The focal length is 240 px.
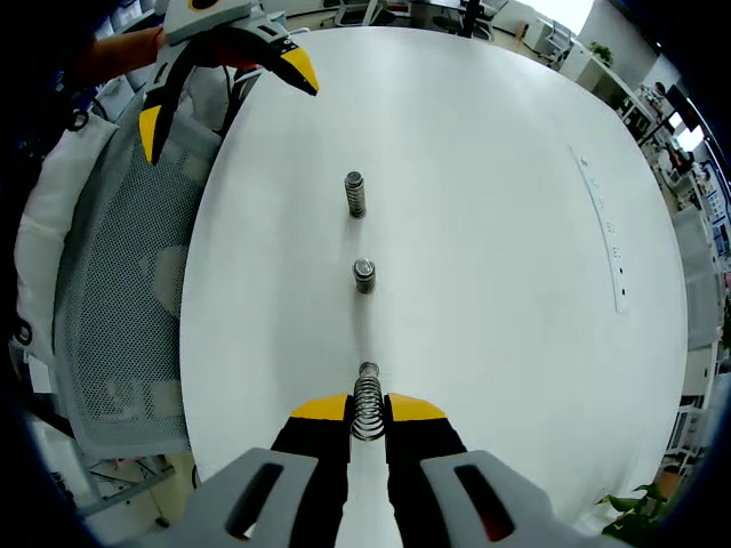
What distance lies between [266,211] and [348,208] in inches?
3.51

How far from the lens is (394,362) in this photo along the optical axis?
201 mm

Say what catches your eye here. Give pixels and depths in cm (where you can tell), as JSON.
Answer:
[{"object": "pin", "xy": [368, 372]}, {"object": "spring", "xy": [368, 405], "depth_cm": 11.0}]

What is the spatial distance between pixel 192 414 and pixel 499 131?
540 millimetres

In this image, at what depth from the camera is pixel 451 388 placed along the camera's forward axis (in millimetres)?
195

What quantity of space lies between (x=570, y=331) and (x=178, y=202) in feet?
1.678

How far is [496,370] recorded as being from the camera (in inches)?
7.77

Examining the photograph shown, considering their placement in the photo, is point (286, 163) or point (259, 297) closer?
point (259, 297)

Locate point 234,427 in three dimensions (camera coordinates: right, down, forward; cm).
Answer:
(-13.8, 14.8, 18.6)

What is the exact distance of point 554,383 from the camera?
0.191 metres

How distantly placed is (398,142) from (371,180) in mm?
69

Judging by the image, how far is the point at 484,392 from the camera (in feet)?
0.634

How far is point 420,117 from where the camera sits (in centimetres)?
26.3

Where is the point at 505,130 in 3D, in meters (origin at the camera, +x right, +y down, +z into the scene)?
(0.201, -0.226, 0.261)

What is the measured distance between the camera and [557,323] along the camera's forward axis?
8.05 inches

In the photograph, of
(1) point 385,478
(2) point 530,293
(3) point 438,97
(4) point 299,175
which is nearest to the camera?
(1) point 385,478

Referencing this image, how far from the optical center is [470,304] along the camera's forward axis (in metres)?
0.211

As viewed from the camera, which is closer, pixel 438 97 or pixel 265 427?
pixel 265 427
